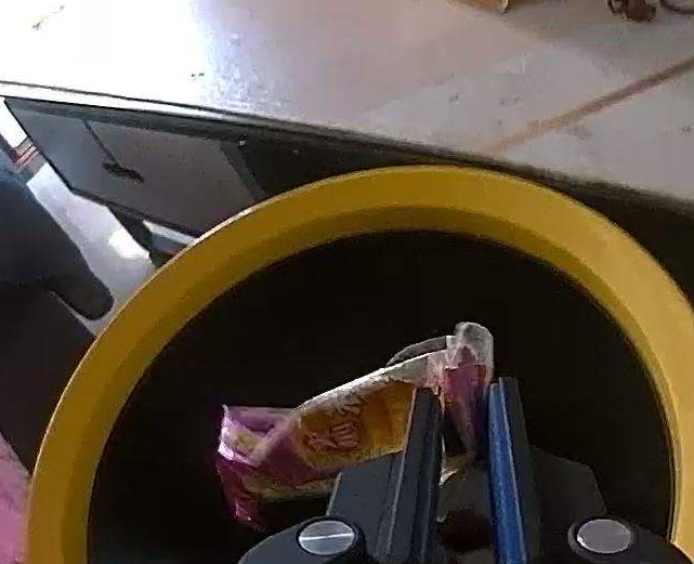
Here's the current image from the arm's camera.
From where the picture was taken, point (34, 114) is about 0.901m away.
The estimated depth of point (657, 249) from the camera is 0.359m.
The estimated distance from point (587, 333) to point (518, 104) is 0.224m.
Between point (30, 431) and point (238, 294), the one lying at greater depth is point (30, 431).
